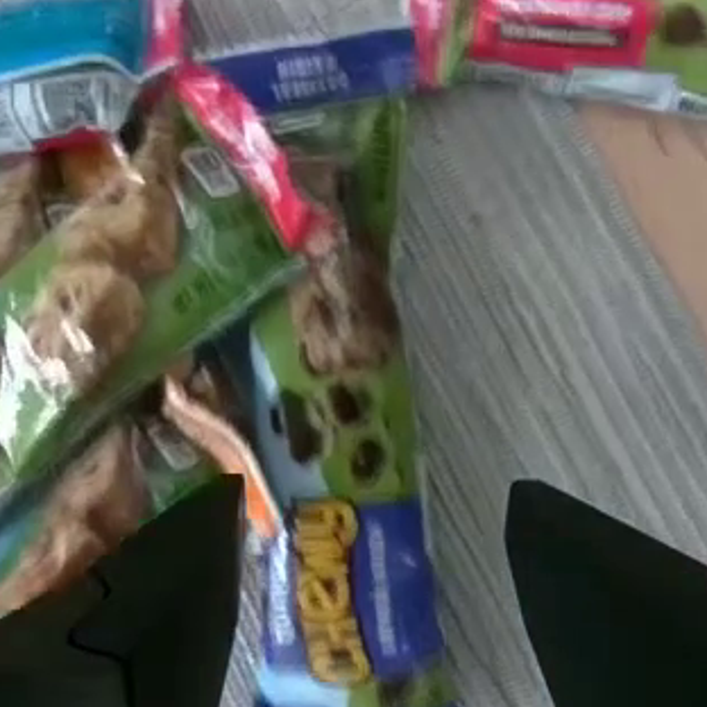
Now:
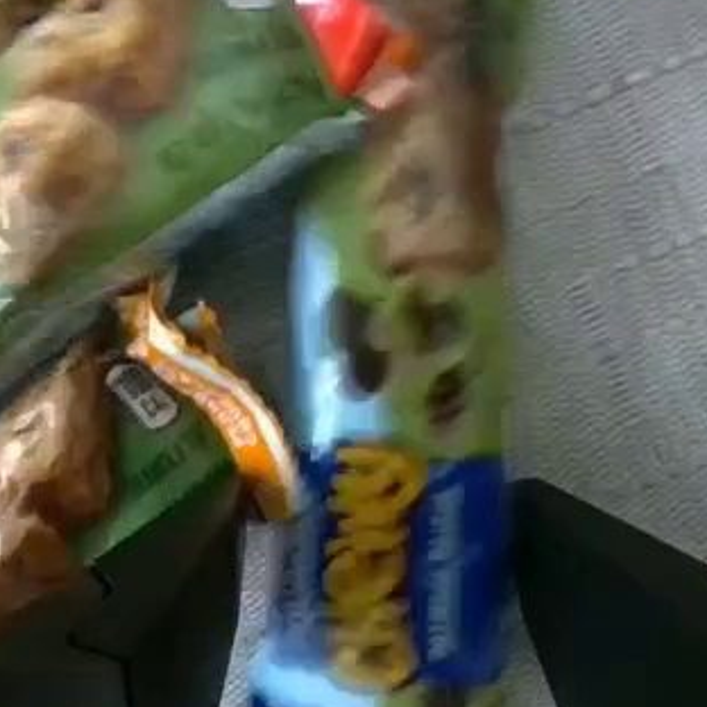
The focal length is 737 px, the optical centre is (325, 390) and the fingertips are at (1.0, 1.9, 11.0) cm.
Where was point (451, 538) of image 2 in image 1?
[384, 564]
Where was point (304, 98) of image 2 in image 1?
[265, 254]
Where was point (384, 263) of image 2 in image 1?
[311, 367]
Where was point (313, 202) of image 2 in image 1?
[260, 327]
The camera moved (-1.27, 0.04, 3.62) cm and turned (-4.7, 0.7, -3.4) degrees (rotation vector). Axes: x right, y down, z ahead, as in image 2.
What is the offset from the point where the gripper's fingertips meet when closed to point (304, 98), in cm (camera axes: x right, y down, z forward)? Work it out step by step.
In image 1: (265, 254)
Lens distortion: small
With the camera's turn undone = (265, 254) rotated by (4.7, -0.7, 3.4) degrees = (265, 187)
Shift in y = 187 - 98 = 89 px
Pixels from centre = 187 - 390 = -203 px
Depth = (focal length · move down - pixels from centre · move ahead) / shift = (737 · 0.04 - (-203) · 3.62) / 89 = (29.48 - (-734.86)) / 89 = 764.34 / 89 = 8.6 cm
Right of the camera = (x - centre x) · depth / focal length = (304 - 325) · 8.6 / 737 = -0.2 cm
Down from the camera = (y - centre y) · depth / focal length = (98 - 390) · 8.6 / 737 = -3.4 cm
Offset = (right, down, depth) - fingertips = (-0.2, -3.4, 8.6) - (1.0, 1.9, 11.0) = (-1.2, -5.3, -2.4) cm
Is that point where the fingertips would close? no
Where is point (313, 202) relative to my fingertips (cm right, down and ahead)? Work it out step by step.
In image 1: (260, 327)
Lens distortion: small
With the camera's turn undone = (260, 327) rotated by (4.7, -0.7, 3.4) degrees = (256, 261)
Shift in y = 261 - 202 = 59 px
Pixels from centre = 261 - 390 = -129 px
Depth = (focal length · move down - pixels from centre · move ahead) / shift = (737 · 0.04 - (-129) · 3.62) / 59 = (29.48 - (-466.98)) / 59 = 496.46 / 59 = 8.4 cm
Right of the camera = (x - centre x) · depth / focal length = (313 - 325) · 8.4 / 737 = -0.1 cm
Down from the camera = (y - centre y) · depth / focal length = (202 - 390) · 8.4 / 737 = -2.1 cm
Offset = (right, down, depth) - fingertips = (-0.1, -2.1, 8.4) - (1.0, 1.9, 11.0) = (-1.1, -4.0, -2.6) cm
Is that point where the fingertips would close? no
